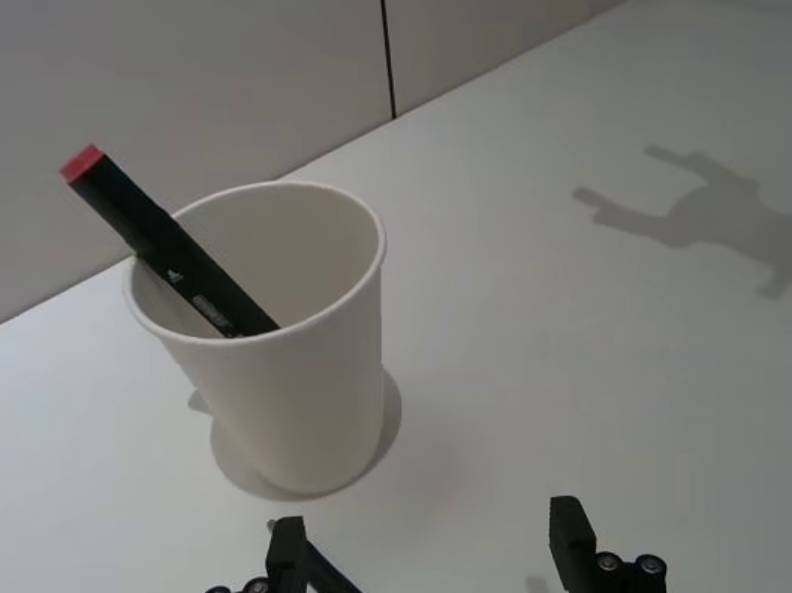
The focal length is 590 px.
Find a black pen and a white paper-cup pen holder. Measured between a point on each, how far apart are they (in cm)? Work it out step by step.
Black pen: at (165, 246), depth ≈ 20.2 cm
White paper-cup pen holder: at (298, 394), depth ≈ 20.0 cm
Offset across the image ≈ 6.9 cm
Depth offset = 20.2 - 20.0 = 0.2 cm
Straight-line distance = √(offset across the image² + depth offset²) = √(6.9² + 0.2²) = 6.9 cm
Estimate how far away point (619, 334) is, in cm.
31.1
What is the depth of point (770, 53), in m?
0.565
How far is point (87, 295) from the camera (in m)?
0.376
